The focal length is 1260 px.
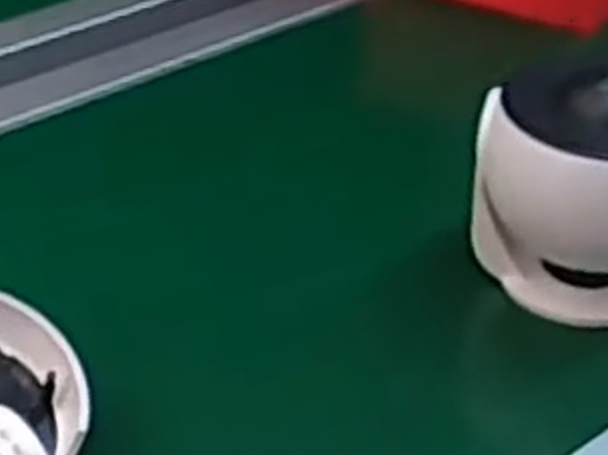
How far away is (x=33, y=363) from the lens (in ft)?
1.889

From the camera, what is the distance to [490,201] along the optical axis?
24.60 inches

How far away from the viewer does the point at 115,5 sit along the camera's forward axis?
938 mm

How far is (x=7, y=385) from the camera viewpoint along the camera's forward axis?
1.899ft

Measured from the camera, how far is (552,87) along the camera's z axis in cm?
60.2

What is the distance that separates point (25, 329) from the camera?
57.4cm

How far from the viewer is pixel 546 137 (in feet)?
1.877

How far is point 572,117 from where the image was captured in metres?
0.594

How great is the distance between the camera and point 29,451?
441 millimetres
